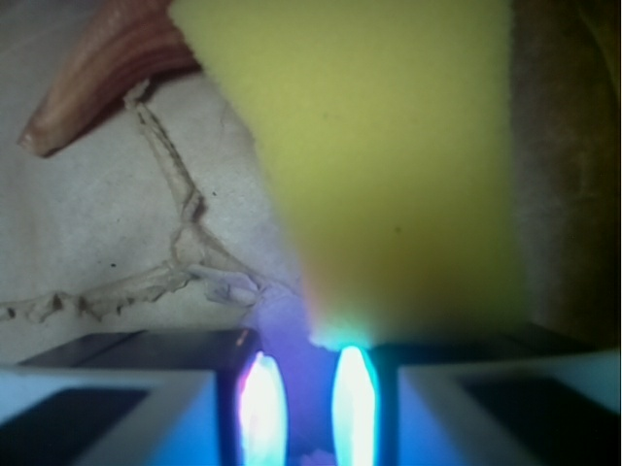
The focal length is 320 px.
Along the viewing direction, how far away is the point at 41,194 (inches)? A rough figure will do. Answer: Its depth is about 3 inches.
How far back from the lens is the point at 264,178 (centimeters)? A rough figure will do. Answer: I'd estimate 7 centimeters.
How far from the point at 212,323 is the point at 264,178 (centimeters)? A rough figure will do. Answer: 3 centimeters
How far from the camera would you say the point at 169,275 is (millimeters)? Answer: Roughly 68 millimeters from the viewpoint.
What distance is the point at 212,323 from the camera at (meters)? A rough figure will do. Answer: 0.07 meters, roughly.
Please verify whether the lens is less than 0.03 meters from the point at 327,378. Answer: No
